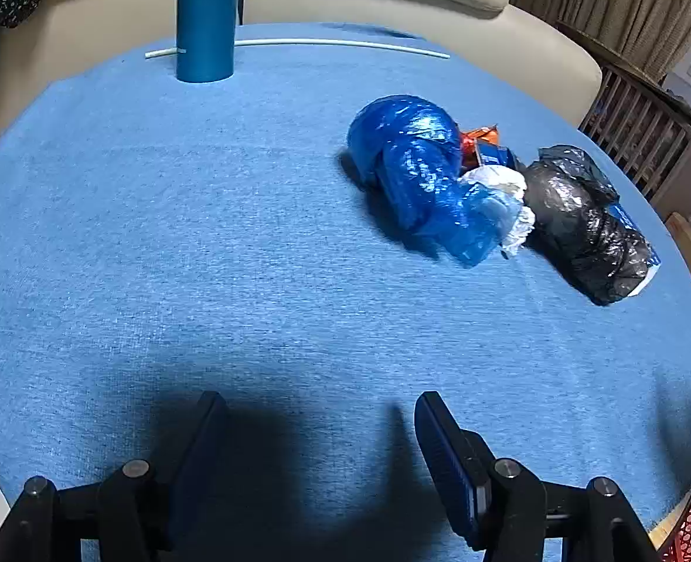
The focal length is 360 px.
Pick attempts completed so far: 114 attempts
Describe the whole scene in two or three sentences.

Two black gripper fingers reach in from the bottom over a table covered in blue cloth. A shiny blue plastic bag, a crumpled white item, some orange and red packaging and a black plastic bag are bunched together towards the right. A blue cylinder and a thin white rod are at the far edge, with cream upholstered seating behind.

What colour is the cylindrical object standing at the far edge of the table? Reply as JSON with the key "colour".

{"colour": "blue"}

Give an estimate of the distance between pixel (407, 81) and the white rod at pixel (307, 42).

Approx. 7 inches.

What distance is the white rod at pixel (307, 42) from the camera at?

Approx. 19 inches.

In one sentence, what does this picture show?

A gripper's view of a blue-covered table with crumpled plastic bags and other litter on it, plus a cylinder and a thin rod near the back.

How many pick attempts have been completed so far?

114 attempts have been completed so far.

